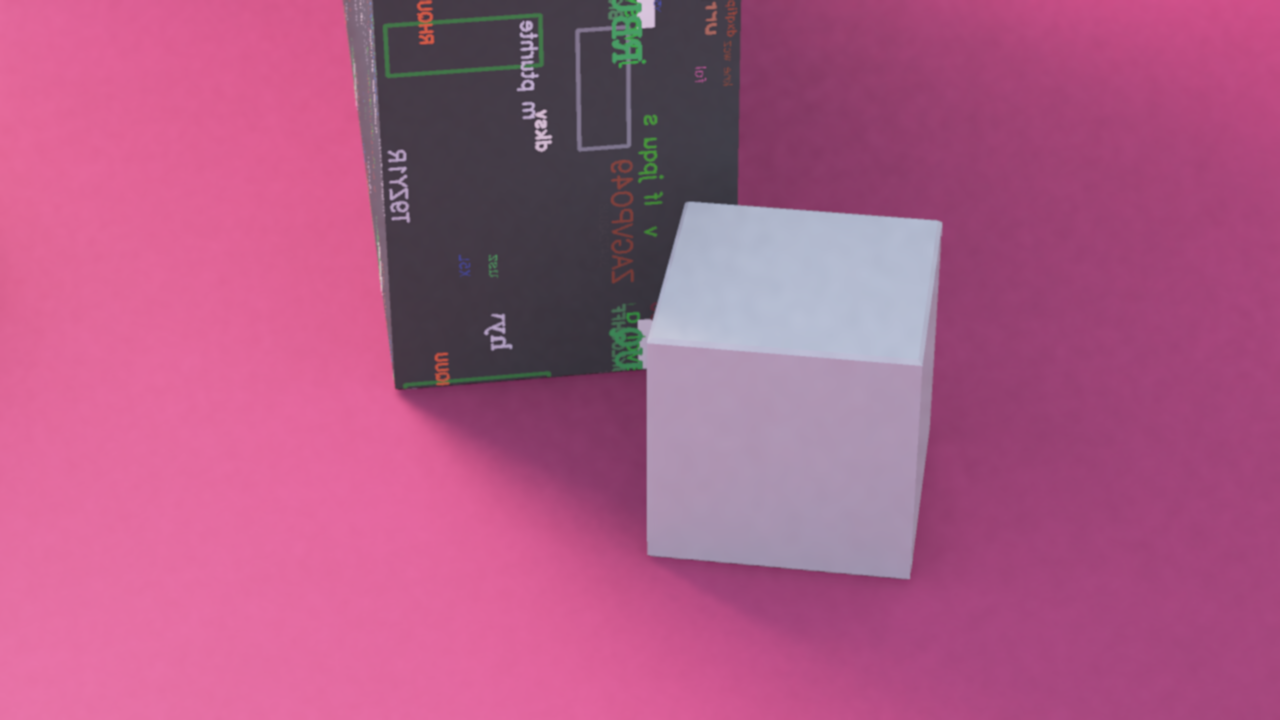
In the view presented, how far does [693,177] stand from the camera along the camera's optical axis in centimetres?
44.0

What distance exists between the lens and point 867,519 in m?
0.41

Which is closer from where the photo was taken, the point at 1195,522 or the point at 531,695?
the point at 531,695

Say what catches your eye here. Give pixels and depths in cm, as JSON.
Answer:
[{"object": "cube", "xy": [792, 389], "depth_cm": 40.1}]

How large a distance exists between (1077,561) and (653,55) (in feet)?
0.30

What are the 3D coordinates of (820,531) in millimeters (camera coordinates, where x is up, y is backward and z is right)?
(-23, -413, 25)

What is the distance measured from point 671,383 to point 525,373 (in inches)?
2.21

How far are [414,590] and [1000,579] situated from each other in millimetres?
80

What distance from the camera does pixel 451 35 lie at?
42.2cm

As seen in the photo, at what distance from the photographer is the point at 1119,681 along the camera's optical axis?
39.8cm

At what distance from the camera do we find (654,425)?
0.41 m

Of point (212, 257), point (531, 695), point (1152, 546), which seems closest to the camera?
point (531, 695)

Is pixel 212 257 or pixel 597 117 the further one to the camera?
pixel 212 257

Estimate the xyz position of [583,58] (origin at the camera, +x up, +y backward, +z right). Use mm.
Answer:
(42, -427, -8)

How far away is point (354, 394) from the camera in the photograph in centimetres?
45.4

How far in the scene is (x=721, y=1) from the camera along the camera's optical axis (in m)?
0.42

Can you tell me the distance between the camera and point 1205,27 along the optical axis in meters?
0.55

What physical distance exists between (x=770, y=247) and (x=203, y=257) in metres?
0.11
